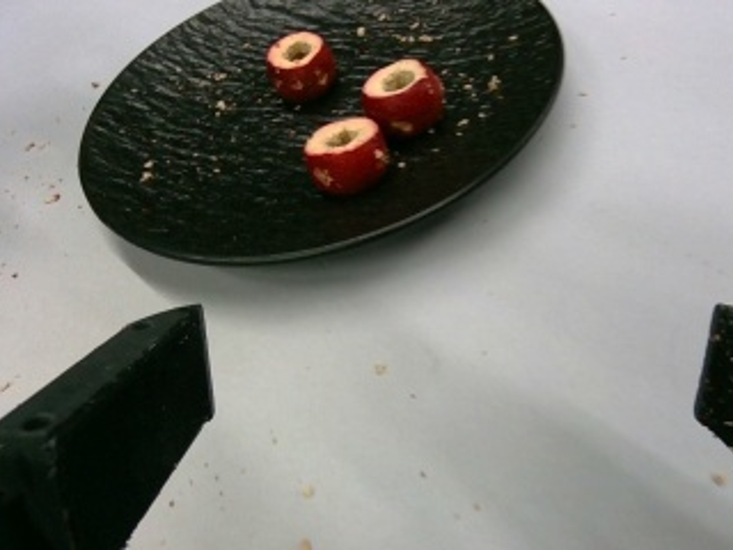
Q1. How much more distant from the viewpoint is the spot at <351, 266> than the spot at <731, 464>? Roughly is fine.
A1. 0.06 meters.

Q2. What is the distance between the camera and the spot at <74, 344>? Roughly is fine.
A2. 0.19 meters.

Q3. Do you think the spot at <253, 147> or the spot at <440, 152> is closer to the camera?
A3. The spot at <440, 152>.

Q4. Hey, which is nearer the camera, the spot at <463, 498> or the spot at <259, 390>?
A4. The spot at <463, 498>.

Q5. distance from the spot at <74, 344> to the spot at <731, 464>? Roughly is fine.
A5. 0.21 meters.

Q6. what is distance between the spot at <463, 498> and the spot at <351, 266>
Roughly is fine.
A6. 0.09 meters.

